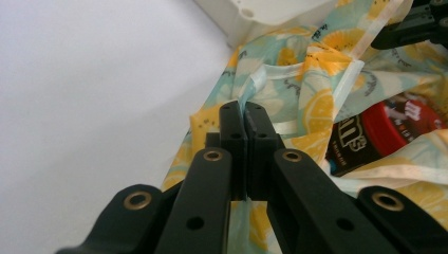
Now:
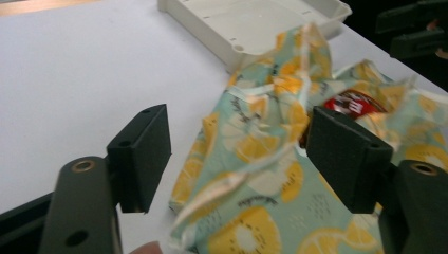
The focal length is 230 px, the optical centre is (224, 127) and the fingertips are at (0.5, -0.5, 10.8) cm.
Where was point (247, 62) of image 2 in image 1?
[256, 34]
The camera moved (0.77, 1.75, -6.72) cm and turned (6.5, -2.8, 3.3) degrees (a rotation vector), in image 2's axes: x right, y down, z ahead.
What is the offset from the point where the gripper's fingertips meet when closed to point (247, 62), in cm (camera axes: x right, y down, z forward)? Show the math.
Same point in image 1: (256, 34)
Lens distortion: small
Without the rotation = (256, 34) rotated by (-6.5, 2.8, -3.3) degrees = (262, 61)
Shift in x = 262 - 247 = 15 px
Pixels from centre = 262 - 224 = 38 px
Depth = (focal length · move right - pixels from centre · move ahead) / shift = (230 · 0.77 - 38 · (-6.72)) / 15 = (177.1 - (-255.36)) / 15 = 432.46 / 15 = 28.8 cm
Right of the camera ≈ 3.0 cm
Down from the camera ≈ -8.0 cm
From the fingertips = (right, down, depth) - fingertips = (3.0, -8.0, 28.8) - (0.5, -0.5, 10.8) = (2.5, -7.5, 18.0) cm
Between the fingers? no
